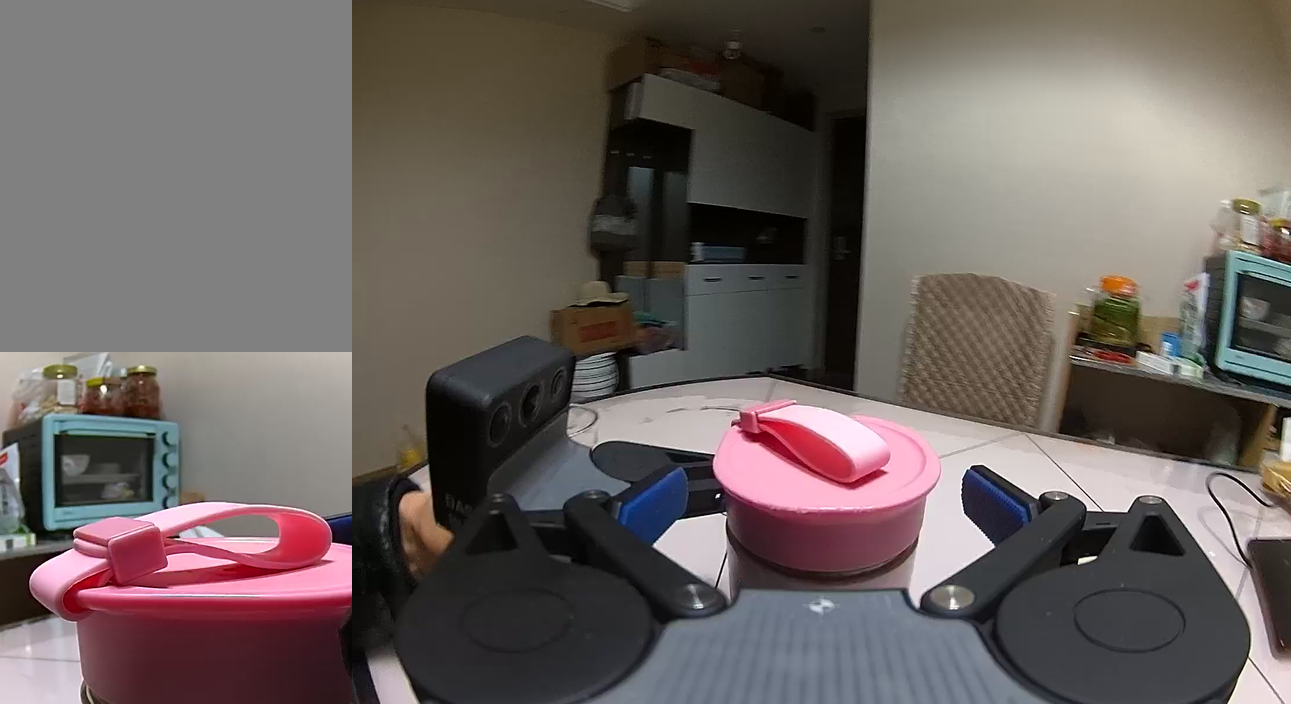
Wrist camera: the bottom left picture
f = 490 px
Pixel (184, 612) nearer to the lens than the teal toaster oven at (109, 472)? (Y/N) Y
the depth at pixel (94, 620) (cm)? 9 centimetres or so.
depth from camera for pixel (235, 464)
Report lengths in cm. Depth: 129 centimetres.
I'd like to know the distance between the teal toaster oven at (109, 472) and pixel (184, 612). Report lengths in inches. Just about 49 inches.
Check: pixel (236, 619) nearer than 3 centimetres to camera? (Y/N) N
